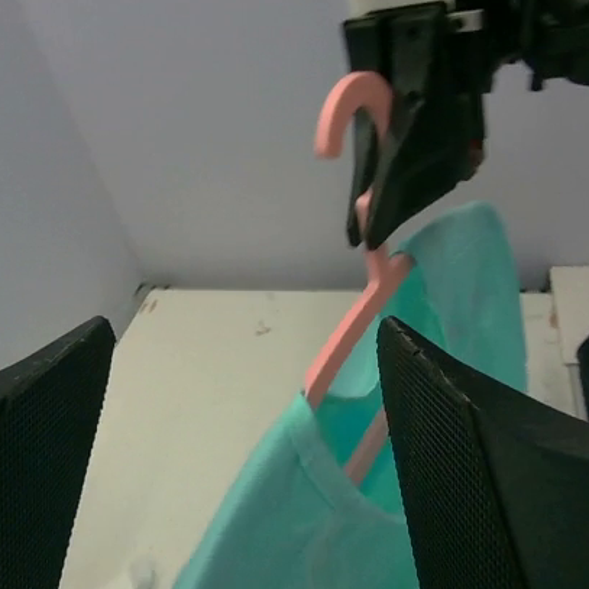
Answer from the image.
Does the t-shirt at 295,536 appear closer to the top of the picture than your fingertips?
No
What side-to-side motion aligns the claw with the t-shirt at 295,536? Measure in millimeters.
Right by 21 millimetres
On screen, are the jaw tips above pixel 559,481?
Yes
